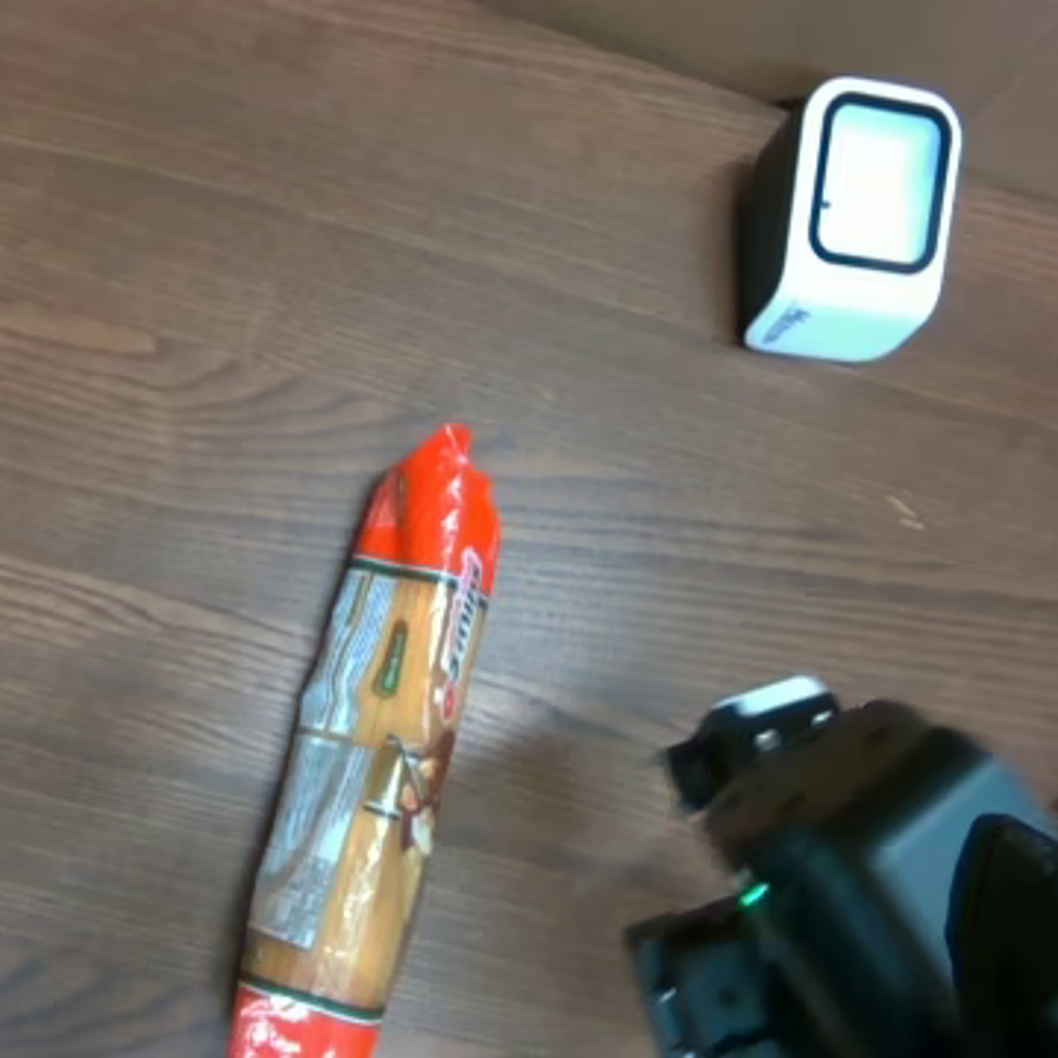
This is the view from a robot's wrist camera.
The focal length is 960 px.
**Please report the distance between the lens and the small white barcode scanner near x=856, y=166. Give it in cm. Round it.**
It's 47 cm away.

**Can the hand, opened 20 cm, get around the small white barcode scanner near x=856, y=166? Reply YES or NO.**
YES

